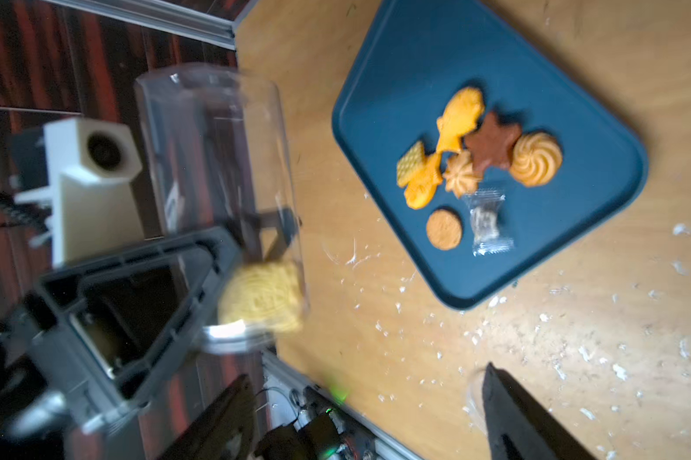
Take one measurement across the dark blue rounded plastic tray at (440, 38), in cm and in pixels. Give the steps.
Actual size ≈ 23.3 cm
Edges: (363, 184), (551, 61)
Size in the image = √((551 − 363)² + (184 − 61)²) = 225 px
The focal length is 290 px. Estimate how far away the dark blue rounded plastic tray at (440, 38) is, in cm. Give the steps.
Depth = focal length × actual size ÷ size in the image = 290 × 23.3 ÷ 225 = 30.0 cm
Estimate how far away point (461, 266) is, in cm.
31.9
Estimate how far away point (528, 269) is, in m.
0.263
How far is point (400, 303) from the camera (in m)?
0.395
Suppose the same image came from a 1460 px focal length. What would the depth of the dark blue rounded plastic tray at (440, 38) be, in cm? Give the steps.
Depth = focal length × actual size ÷ size in the image = 1460 × 23.3 ÷ 225 = 151.2 cm
